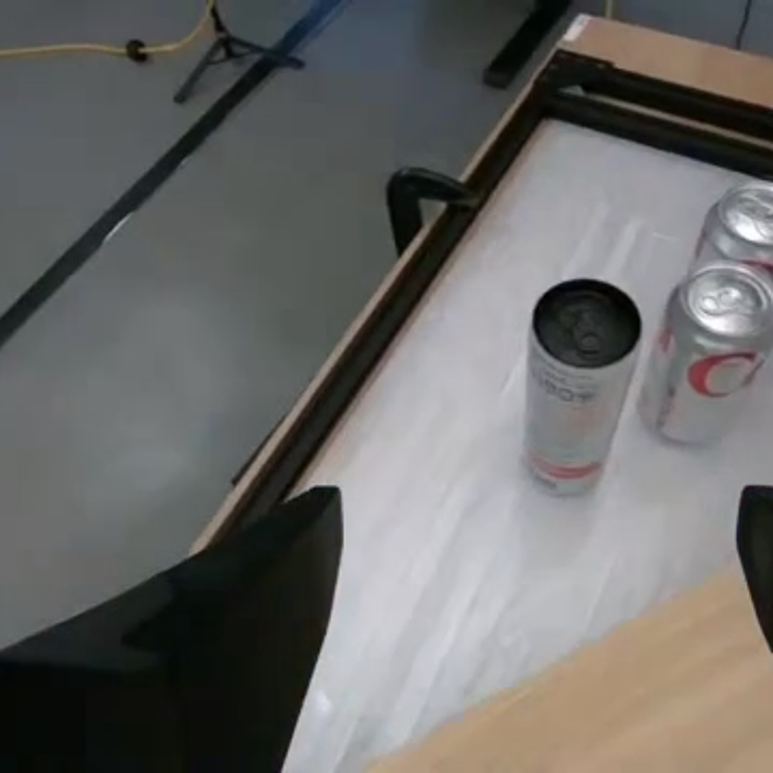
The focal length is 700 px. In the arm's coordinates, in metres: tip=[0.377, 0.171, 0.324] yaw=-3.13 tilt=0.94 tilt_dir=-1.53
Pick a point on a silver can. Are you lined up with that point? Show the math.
Silver can: pixel (718, 331)
Going straight down, the gripper lands at: (516, 749)
Gap right in the picture ≈ 0.116 m
Gap up in the picture ≈ 0.196 m
Picture right, in the arm's axes = (cos(yaw), sin(yaw)) = (cos(-3.13), sin(-3.13)) = (-1.000, -0.012)
Picture up, in the arm's axes = (-sin(yaw), cos(yaw)) = (0.012, -1.000)
Move = gap right · picture right + gap up · picture up = 0.116 · (-1.000, -0.012) + 0.196 · (0.012, -1.000) = (-0.114, -0.197) m
New position = tip + move = (0.377, 0.171) + (-0.114, -0.197) = (0.263, -0.026) m
Length of the move = √((-0.114)² + (-0.197)²) = 0.228 m
Lined up (within 0.02 m)? 0.228 ≥ 0.02, so no
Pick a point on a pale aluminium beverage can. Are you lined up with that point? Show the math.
Pale aluminium beverage can: pixel (756, 235)
Going straight down, the gripper lands at: (516, 749)
Gap right in the picture ≈ 0.153 m
Gap up in the picture ≈ 0.266 m
Picture right, in the arm's axes = (cos(yaw), sin(yaw)) = (cos(-3.13), sin(-3.13)) = (-1.000, -0.012)
Picture up, in the arm's axes = (-sin(yaw), cos(yaw)) = (0.012, -1.000)
Move = gap right · picture right + gap up · picture up = 0.153 · (-1.000, -0.012) + 0.266 · (0.012, -1.000) = (-0.150, -0.268) m
New position = tip + move = (0.377, 0.171) + (-0.150, -0.268) = (0.227, -0.097) m
Length of the move = √((-0.150)² + (-0.268)²) = 0.307 m
Lined up (within 0.02 m)? 0.307 ≥ 0.02, so no
